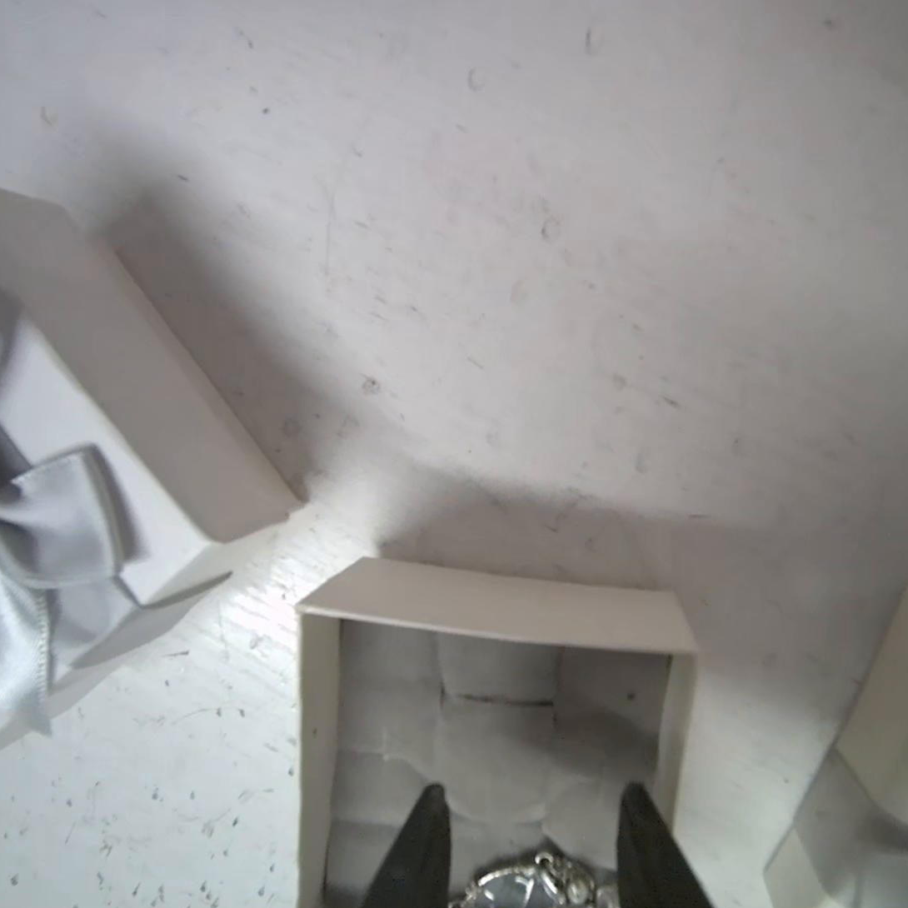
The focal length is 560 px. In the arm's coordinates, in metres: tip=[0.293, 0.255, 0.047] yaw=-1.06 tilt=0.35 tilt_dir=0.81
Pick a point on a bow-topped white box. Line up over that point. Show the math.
Bow-topped white box: pixel (91, 383)
Spot straight below the gripper: (547, 747)
Gap right in the image ≈ -0.077 m
Gap up in the image ≈ 0.067 m
Image right, in the arm's axes = (cos(yaw), sin(yaw)) = (cos(-1.06), sin(-1.06)) = (0.489, -0.872)
Image up, in the arm's axes = (-sin(yaw), cos(yaw)) = (0.872, 0.489)
Move = gap right * image right + gap up * image up = -0.077 * (0.489, -0.872) + 0.067 * (0.872, 0.489) = (0.021, 0.100) m
Goal = tip + move = (0.293, 0.255) + (0.021, 0.100) = (0.314, 0.355) m
Length of the move = sqrt(0.021^2 + 0.100^2) = 0.102 m
Lined up before moving (within 0.02 m)? 0.102 >= 0.02, so no
